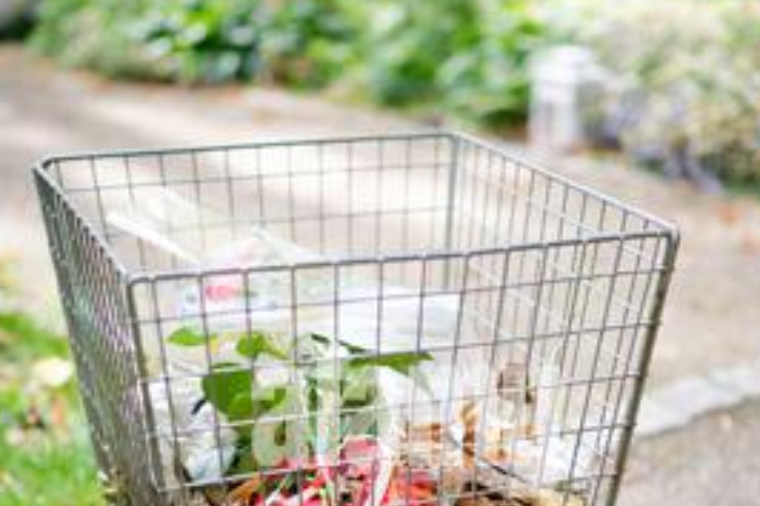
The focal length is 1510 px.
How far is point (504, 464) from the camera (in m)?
1.309
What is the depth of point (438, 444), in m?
1.283
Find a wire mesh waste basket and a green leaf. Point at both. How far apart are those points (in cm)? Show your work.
Wire mesh waste basket: at (352, 464), depth ≈ 126.6 cm
Green leaf: at (390, 361), depth ≈ 126.3 cm
Offset across the image ≈ 9.1 cm
Depth offset = 126.6 − 126.3 = 0.3 cm
Straight-line distance = √(offset across the image² + depth offset²) = √(9.1² + 0.3²) = 9.1 cm
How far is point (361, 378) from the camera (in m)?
1.292
